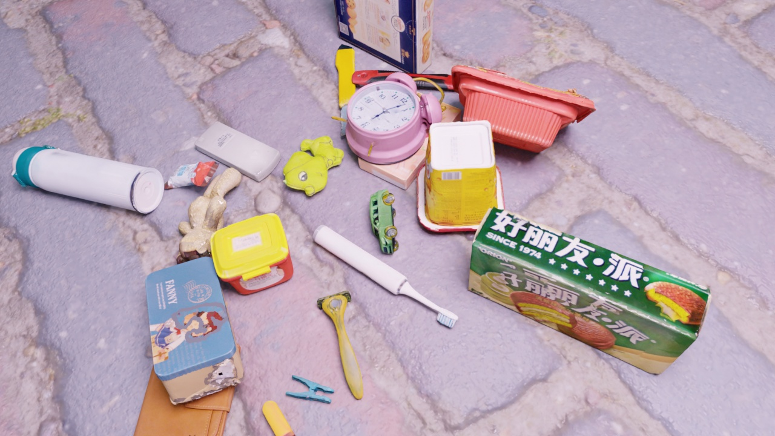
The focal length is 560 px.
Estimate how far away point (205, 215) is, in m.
0.733
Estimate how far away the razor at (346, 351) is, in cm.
66.1
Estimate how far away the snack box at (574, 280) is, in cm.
62.2
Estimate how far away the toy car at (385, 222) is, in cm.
73.8
